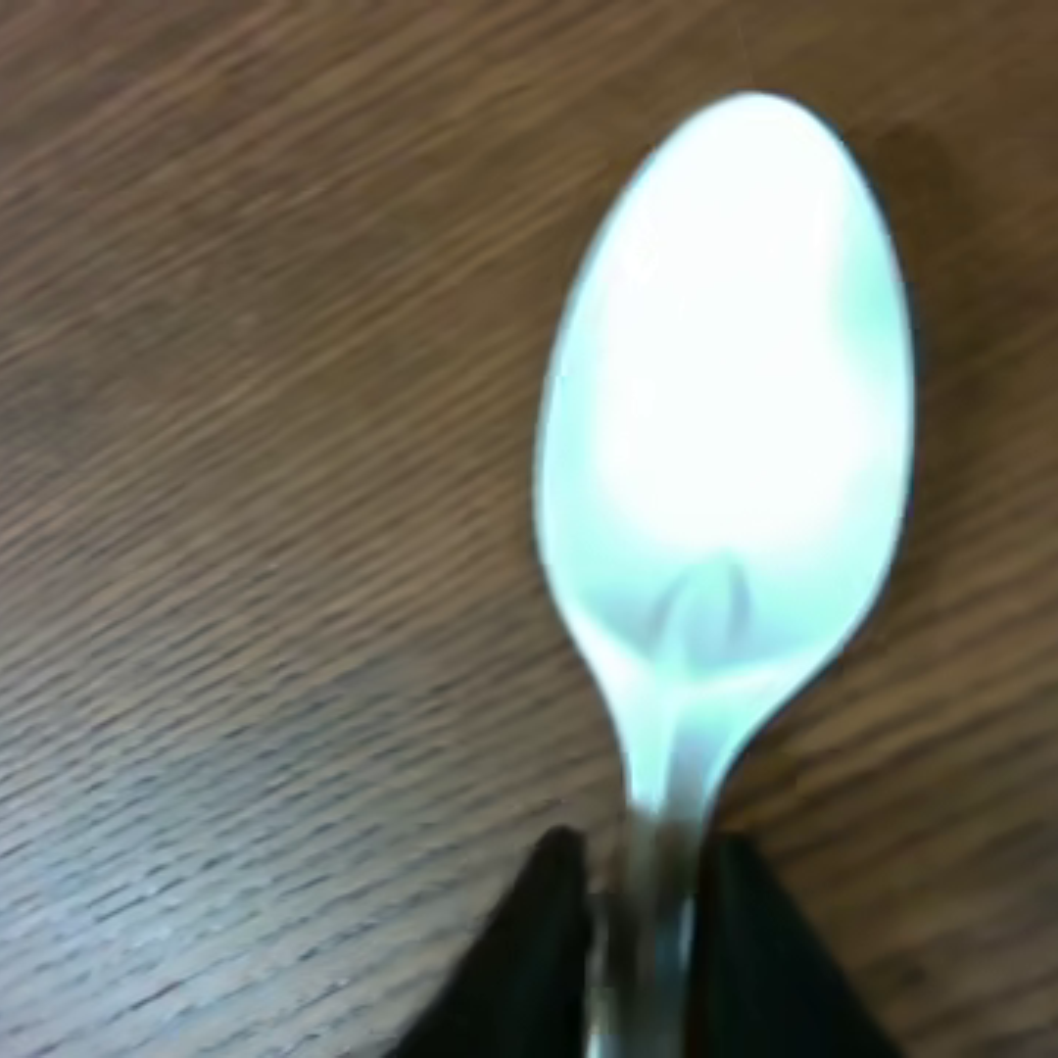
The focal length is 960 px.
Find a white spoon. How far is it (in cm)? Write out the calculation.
Location: (724, 427)
Endpoints: (545, 566), (876, 588)
Size in pixels = sqrt((876 - 545)^2 + (588 - 566)^2) = 332 px
Actual size: about 3.5 cm
Depth = focal length * actual size / size in pixels = 960 * 3.5 / 332 = 10.1 cm
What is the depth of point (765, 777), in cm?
10.1
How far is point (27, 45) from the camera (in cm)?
13.9
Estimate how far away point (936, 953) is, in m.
0.095
